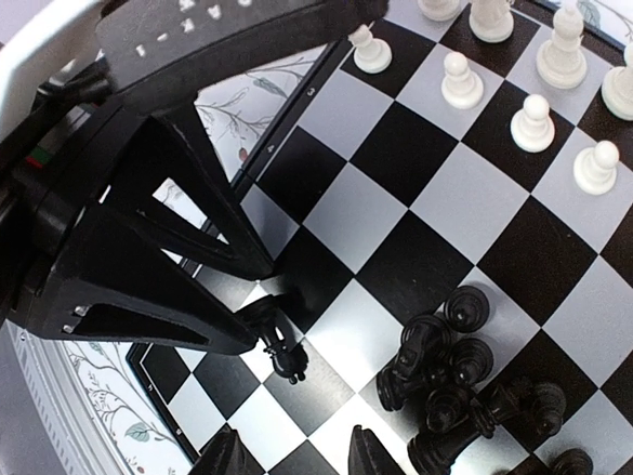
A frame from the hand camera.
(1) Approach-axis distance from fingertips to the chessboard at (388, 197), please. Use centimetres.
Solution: 6.6 centimetres
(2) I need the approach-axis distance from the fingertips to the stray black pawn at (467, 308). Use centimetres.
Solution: 1.7 centimetres
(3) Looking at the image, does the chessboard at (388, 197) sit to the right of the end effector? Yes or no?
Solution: yes
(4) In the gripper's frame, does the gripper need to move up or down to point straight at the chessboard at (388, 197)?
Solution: up
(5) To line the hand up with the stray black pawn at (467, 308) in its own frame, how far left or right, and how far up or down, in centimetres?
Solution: right by 4.9 centimetres and up by 3.4 centimetres
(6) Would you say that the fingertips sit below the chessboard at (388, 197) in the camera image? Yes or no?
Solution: yes
